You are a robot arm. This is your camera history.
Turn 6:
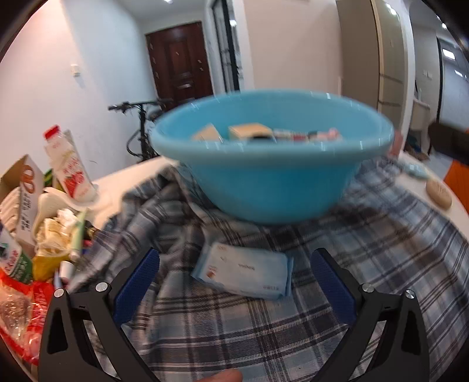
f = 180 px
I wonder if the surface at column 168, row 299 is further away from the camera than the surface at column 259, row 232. no
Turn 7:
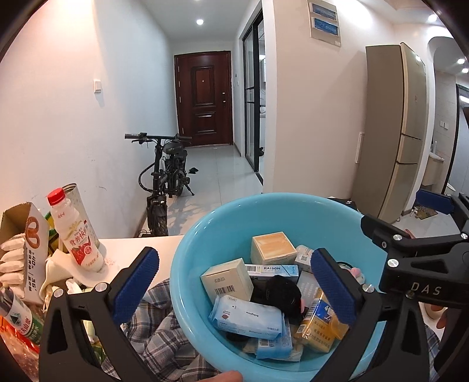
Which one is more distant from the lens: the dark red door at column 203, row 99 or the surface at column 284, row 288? the dark red door at column 203, row 99
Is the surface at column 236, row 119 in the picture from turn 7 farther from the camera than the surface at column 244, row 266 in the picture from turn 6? yes
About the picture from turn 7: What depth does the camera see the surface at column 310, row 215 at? 11.9 inches
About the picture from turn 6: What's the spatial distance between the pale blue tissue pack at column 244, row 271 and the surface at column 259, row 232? 2.1 inches
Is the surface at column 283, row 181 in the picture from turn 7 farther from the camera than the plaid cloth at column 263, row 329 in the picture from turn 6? yes
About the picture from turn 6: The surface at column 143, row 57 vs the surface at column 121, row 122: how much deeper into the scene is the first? 31.7 inches
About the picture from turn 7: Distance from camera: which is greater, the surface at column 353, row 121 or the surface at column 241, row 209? the surface at column 353, row 121
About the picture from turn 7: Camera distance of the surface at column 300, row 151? 55.7 inches
